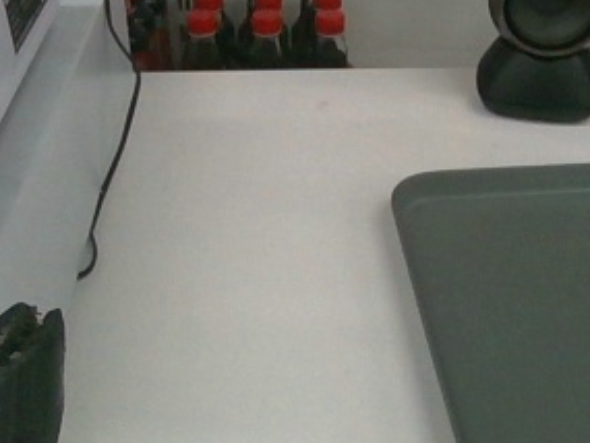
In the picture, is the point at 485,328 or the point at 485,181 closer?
the point at 485,328

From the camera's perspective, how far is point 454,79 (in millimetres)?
684

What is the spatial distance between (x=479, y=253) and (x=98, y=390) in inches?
8.96

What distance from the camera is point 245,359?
1.435ft

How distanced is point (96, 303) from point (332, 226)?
0.493 ft

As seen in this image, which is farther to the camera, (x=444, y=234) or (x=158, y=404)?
(x=444, y=234)

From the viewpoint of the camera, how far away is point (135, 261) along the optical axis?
19.65 inches

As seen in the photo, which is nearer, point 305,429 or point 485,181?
point 305,429

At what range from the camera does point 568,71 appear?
2.017 feet

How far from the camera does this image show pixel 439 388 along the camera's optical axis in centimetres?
41.9

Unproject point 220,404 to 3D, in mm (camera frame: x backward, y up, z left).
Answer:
(-414, -87, 35)

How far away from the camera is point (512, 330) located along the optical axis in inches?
17.50

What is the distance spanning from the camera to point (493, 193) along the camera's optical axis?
21.36 inches

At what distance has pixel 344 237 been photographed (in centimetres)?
51.9

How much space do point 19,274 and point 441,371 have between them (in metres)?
0.20

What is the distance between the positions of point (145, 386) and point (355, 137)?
265 mm

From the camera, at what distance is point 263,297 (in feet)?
1.56

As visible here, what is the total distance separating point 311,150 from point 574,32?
21.3cm

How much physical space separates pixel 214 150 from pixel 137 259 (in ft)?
0.42

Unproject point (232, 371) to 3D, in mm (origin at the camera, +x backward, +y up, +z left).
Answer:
(-431, -75, 31)

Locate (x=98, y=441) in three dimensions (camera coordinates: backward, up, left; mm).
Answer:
(-398, -101, 90)
